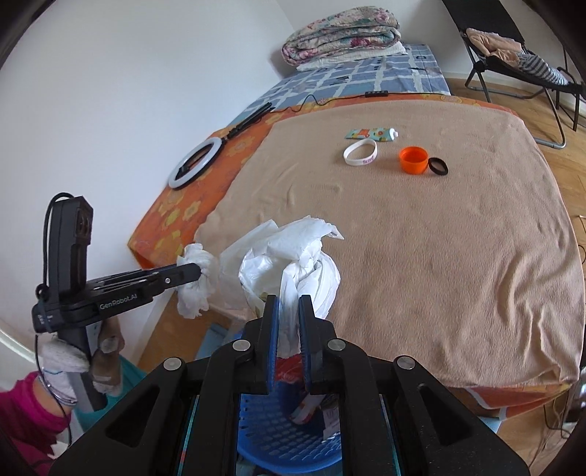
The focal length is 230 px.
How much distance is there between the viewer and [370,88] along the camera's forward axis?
581 mm

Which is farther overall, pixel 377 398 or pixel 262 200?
pixel 262 200

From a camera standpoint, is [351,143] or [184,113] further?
[184,113]

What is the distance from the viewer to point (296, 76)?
1.099 m

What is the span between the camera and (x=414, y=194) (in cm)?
26.3

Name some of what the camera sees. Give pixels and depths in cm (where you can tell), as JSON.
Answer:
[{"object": "white silicone wristband", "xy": [361, 152], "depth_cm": 35.5}, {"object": "crumpled white plastic bag", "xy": [293, 249], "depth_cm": 13.1}, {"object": "black ring", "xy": [438, 167]}, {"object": "orange plastic cap", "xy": [414, 159], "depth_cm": 28.4}, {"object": "patterned squeeze tube", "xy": [372, 134], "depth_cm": 36.3}]

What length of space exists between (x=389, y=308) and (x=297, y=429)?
34.8cm

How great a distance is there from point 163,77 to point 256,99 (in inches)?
22.35

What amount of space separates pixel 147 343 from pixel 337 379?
103.8 centimetres

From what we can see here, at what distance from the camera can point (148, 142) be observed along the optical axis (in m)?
0.694

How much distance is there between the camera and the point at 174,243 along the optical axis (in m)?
0.483

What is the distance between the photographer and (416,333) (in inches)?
7.07

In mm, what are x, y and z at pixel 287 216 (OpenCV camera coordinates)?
(-2, -40, 340)

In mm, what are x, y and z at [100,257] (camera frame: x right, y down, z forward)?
(-693, 53, 617)

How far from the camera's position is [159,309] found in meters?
0.833

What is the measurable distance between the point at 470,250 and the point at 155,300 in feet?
3.371

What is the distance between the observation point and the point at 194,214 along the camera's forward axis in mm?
511

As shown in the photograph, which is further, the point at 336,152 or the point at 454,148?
the point at 336,152
